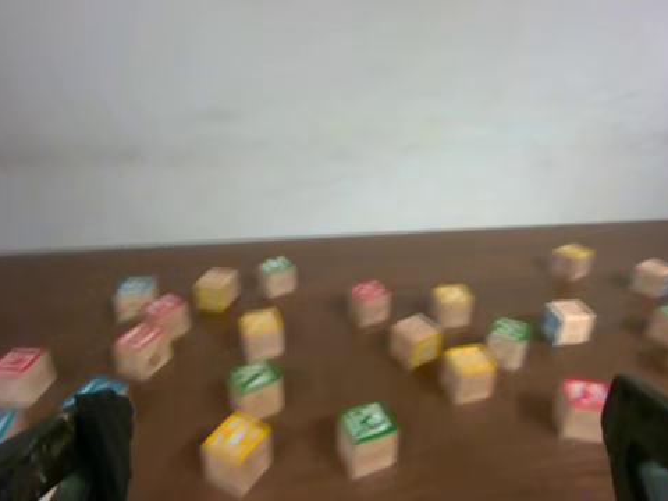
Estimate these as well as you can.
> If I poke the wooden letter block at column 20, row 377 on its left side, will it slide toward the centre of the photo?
yes
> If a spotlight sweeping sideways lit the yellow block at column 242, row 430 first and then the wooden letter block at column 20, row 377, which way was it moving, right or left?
left
